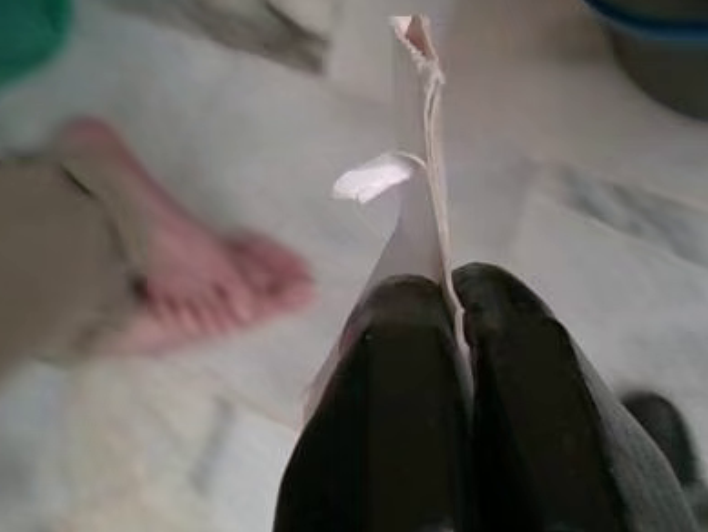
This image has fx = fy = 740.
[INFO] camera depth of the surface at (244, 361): 719 mm.
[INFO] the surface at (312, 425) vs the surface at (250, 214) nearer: The surface at (312, 425).
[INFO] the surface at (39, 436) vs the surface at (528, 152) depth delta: 157 mm.
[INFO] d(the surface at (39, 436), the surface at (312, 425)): 824 mm.
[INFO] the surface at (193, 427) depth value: 734 mm.
